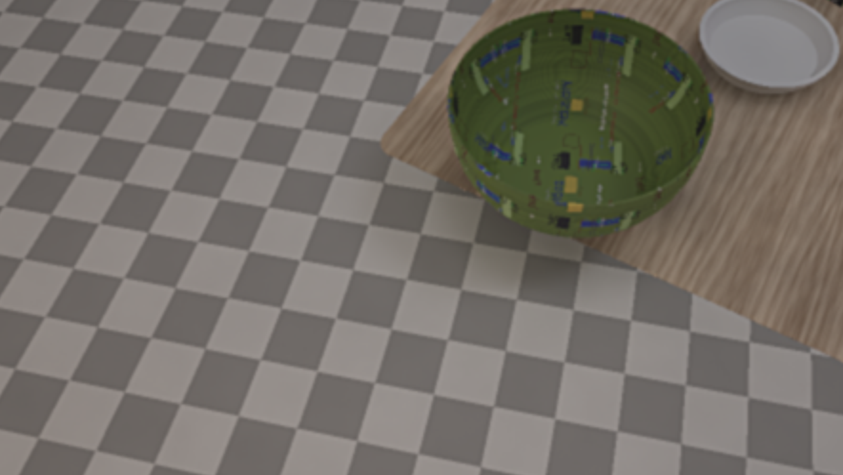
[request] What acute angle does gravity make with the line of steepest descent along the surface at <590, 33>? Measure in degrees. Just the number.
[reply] 7
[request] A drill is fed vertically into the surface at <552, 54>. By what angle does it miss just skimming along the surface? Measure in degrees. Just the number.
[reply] 18
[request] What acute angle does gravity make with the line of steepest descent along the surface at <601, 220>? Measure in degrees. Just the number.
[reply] 7
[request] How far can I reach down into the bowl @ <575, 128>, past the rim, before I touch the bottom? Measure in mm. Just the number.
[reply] 58
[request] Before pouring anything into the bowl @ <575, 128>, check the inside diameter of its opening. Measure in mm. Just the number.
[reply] 126
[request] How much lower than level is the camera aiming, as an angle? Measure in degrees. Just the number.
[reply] 57
